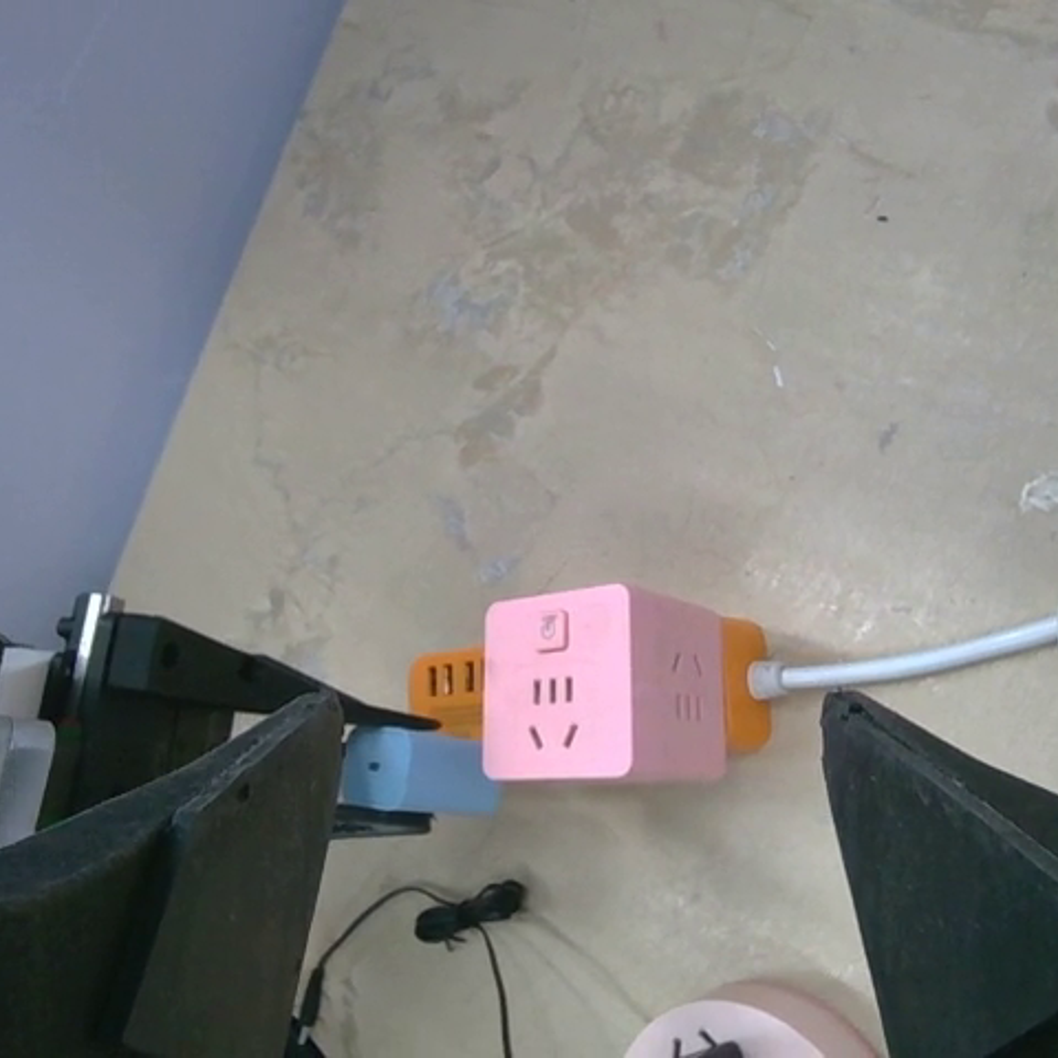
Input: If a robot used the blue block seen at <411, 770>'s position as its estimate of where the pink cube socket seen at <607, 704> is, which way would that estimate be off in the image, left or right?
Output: left
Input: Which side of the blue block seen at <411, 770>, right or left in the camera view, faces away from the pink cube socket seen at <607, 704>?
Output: left
